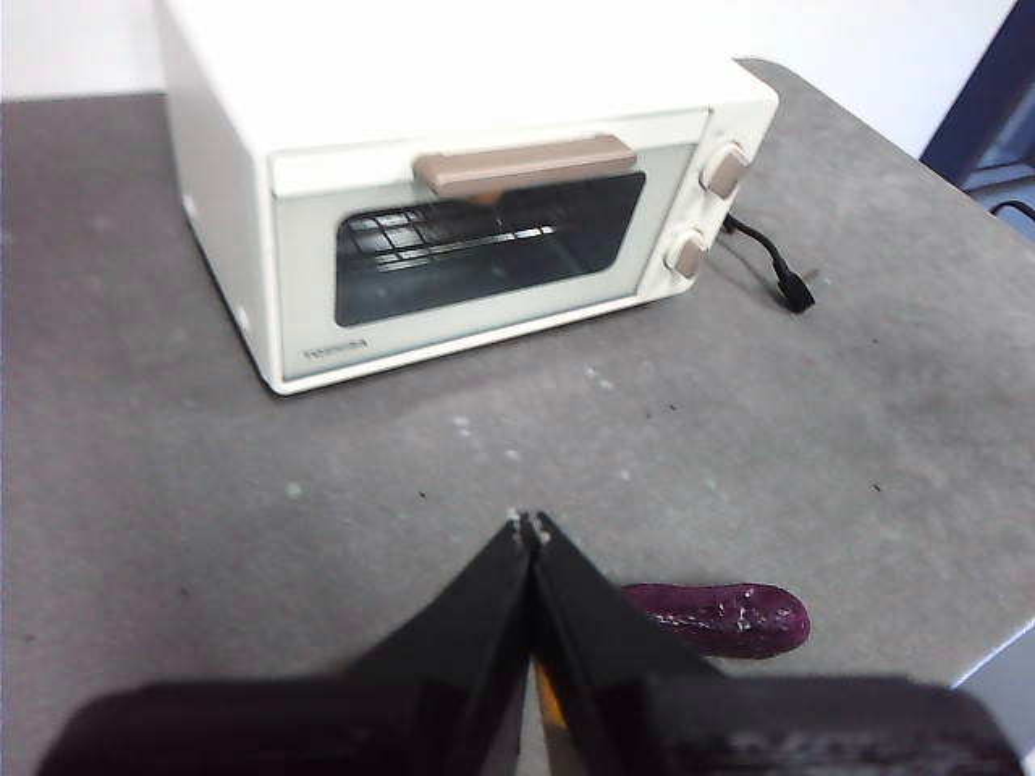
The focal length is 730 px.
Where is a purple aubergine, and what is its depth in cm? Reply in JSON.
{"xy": [728, 621], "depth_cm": 42.1}
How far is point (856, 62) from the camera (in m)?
1.271
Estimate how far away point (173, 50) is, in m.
0.444
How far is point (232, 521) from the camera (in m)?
0.435
